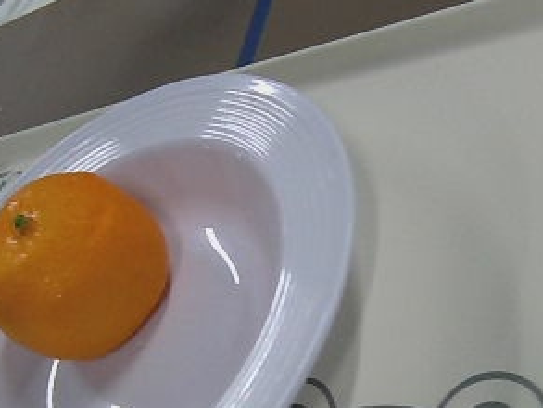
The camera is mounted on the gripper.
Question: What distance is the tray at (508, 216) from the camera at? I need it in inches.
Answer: roughly 11.1 inches

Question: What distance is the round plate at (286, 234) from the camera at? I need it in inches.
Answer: roughly 11.8 inches

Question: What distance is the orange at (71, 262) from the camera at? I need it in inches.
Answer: roughly 12.3 inches

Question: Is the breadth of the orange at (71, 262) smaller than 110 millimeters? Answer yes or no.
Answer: yes

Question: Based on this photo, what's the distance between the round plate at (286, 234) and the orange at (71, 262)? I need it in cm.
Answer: roughly 8.0 centimeters

